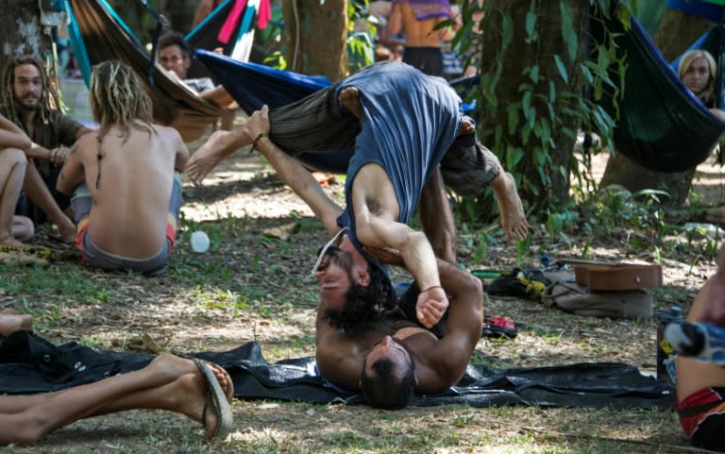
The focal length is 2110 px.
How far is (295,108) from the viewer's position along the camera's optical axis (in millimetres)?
8795

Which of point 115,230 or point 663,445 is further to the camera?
point 115,230

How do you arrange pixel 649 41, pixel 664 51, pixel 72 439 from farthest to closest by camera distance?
pixel 664 51 → pixel 649 41 → pixel 72 439

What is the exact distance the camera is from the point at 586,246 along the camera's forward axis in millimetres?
12099

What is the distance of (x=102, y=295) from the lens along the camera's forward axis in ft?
32.4

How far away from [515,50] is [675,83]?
103 centimetres

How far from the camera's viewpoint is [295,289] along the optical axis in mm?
10859

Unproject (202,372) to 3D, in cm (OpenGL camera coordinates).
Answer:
(-47, -43, -617)

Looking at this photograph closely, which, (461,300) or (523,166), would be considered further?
(523,166)

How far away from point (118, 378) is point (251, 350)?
2.09 meters

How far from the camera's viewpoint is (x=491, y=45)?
13.2 m

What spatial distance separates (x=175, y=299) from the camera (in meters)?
10.1

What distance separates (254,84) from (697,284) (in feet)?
8.88

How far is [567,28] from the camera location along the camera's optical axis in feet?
40.7

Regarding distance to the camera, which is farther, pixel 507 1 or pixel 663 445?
pixel 507 1

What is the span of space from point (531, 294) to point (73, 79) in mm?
12220

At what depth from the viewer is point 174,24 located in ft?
102

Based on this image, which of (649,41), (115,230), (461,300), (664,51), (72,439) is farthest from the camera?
(664,51)

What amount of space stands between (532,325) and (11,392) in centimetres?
348

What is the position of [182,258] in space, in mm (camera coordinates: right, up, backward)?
(-997, -173, -11691)

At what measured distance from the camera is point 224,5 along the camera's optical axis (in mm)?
15396

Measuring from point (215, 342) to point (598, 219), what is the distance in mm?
5268

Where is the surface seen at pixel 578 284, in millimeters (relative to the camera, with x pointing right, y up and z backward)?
(1058, -282, -10343)
